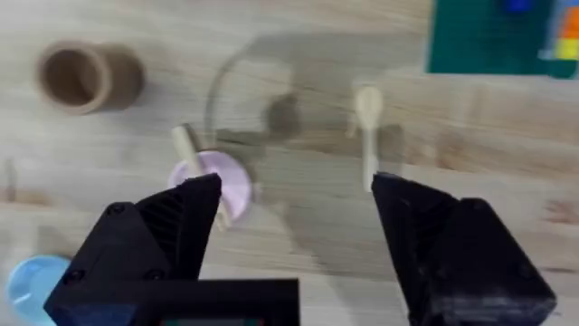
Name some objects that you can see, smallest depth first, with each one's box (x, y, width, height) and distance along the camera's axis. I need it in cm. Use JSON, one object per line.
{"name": "brown cup", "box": [37, 42, 107, 73], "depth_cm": 29.0}
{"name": "beige wooden stick", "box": [171, 125, 60, 106], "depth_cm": 31.7}
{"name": "green board", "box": [428, 0, 125, 75], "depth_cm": 32.7}
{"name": "beige wooden stick", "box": [354, 86, 30, 106], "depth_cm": 33.2}
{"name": "pink round plate", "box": [168, 150, 84, 71], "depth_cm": 33.5}
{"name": "light blue bowl", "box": [5, 255, 65, 71], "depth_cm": 34.5}

